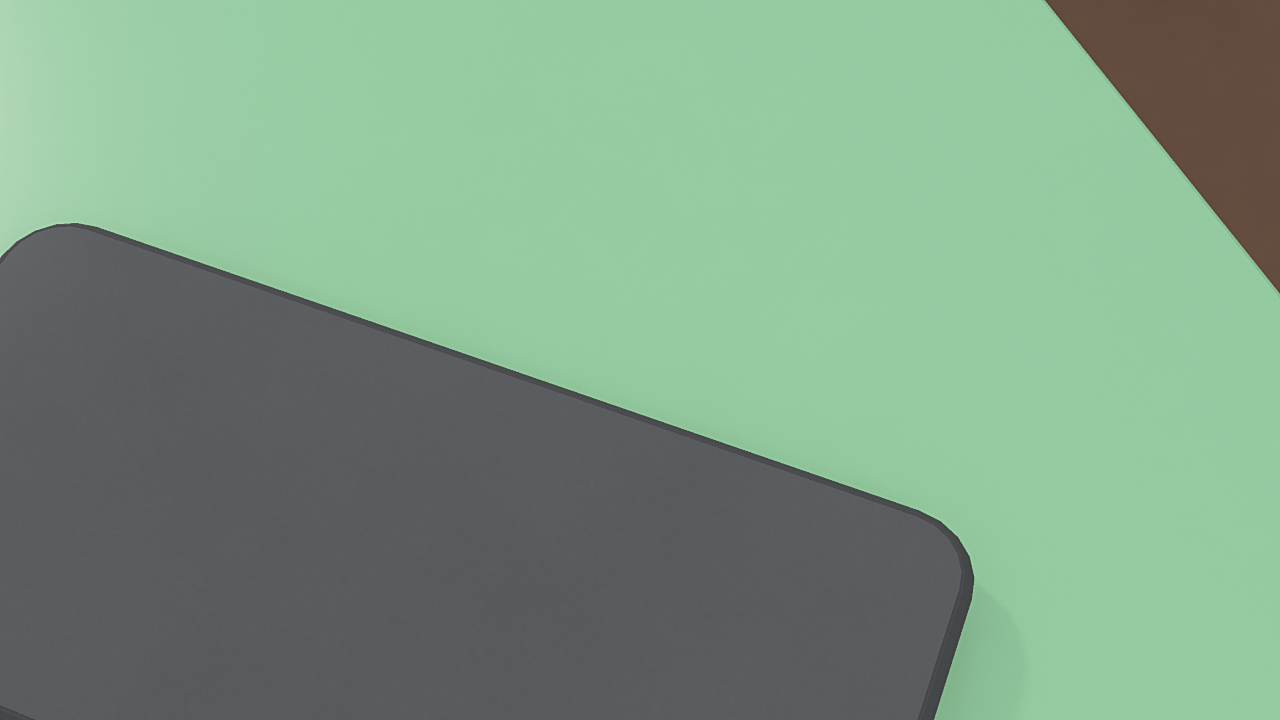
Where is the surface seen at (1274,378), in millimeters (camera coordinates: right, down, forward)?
(94, 3, 241)

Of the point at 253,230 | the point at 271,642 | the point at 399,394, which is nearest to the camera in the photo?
the point at 271,642

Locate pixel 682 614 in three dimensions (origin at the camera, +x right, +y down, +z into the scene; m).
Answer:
(0.005, 0.033, 0.211)

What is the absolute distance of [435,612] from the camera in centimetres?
21.1

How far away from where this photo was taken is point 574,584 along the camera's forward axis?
0.700ft

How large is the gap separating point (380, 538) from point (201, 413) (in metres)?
0.033

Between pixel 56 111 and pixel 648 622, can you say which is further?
pixel 56 111

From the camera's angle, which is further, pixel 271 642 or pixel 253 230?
pixel 253 230

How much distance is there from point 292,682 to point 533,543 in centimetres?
3.6

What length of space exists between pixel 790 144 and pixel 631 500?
7.5 centimetres

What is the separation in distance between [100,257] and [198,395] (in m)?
0.030

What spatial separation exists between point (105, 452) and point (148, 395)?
1.0 centimetres

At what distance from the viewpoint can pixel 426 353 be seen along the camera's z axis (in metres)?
0.233

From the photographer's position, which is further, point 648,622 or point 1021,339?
point 1021,339

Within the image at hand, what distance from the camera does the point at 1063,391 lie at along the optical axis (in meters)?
0.240

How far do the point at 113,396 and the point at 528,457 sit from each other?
2.34 inches

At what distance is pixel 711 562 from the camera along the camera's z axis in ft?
0.706

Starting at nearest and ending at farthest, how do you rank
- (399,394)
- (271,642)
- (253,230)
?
(271,642) < (399,394) < (253,230)

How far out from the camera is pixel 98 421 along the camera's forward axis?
0.227m

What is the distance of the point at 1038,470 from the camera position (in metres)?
0.232

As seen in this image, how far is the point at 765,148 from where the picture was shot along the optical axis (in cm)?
26.5

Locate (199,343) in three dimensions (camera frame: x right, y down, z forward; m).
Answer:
(-0.063, -0.002, 0.234)

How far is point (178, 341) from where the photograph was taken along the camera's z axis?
23.4 cm
